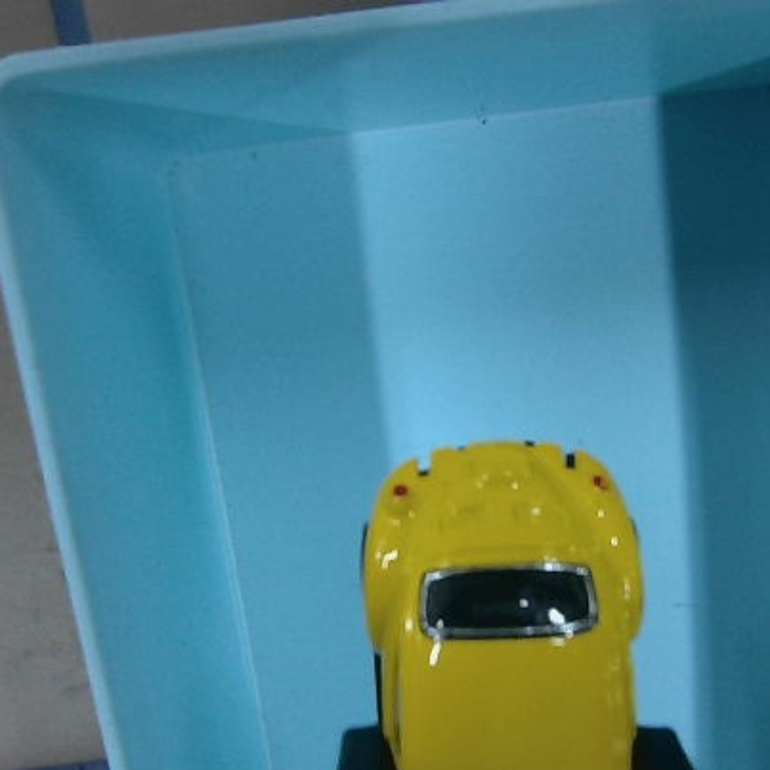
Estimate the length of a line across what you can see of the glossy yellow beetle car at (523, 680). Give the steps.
Real span: about 4.1 cm
Endpoints: (381, 680), (631, 680)
Span in the image = 631 - 381 = 250 px
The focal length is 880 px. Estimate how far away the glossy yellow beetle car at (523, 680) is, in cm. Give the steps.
Distance = focal length * real span / span in the image = 880 * 4.1 / 250 = 14.4 cm
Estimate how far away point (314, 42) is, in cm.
18.6
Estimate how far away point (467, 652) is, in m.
0.137
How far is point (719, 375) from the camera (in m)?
0.296
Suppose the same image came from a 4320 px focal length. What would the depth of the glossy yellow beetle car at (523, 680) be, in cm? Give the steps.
Distance = focal length * real span / span in the image = 4320 * 4.1 / 250 = 70.8 cm
